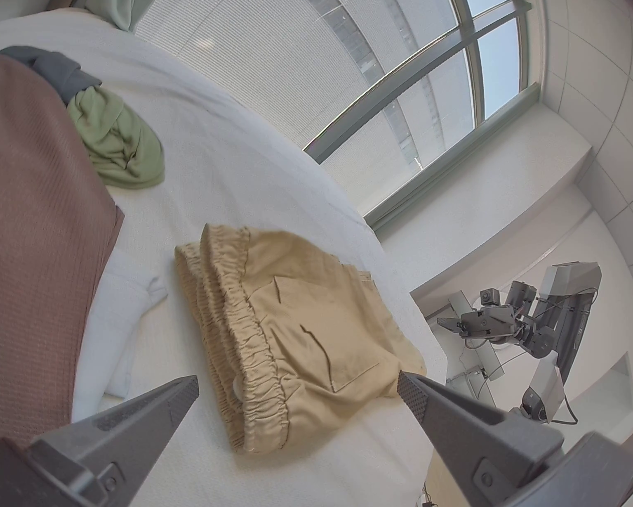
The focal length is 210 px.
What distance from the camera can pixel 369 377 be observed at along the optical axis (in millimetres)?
193

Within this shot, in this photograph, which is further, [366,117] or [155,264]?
[366,117]

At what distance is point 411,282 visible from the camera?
2012mm

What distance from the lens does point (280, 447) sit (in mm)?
101

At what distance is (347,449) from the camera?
0.159 m

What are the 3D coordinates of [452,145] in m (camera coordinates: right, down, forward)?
(1.415, -1.121, 1.907)

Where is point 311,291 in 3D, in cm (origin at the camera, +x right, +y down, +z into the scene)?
(-0.5, 4.6, 25.5)

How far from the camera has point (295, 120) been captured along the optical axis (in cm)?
127.7

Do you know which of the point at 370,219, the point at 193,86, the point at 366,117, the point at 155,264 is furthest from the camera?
the point at 370,219

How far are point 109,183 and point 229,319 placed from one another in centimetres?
16.2

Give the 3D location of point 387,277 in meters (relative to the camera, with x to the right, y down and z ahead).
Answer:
(0.279, 0.089, 0.817)

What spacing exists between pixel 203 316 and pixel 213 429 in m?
0.073

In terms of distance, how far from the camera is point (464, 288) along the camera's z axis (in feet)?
7.450

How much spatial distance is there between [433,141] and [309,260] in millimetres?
2164

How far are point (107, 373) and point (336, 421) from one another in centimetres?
16.0

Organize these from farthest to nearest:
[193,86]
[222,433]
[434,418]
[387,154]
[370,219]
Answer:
[370,219]
[387,154]
[193,86]
[222,433]
[434,418]

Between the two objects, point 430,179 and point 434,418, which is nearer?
point 434,418

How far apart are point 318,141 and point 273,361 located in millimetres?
1578

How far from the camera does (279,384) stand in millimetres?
115

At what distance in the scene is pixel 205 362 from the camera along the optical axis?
4.86 inches

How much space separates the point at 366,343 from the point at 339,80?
1.511 meters

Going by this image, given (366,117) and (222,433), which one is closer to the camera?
(222,433)

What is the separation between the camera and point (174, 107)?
0.295 m
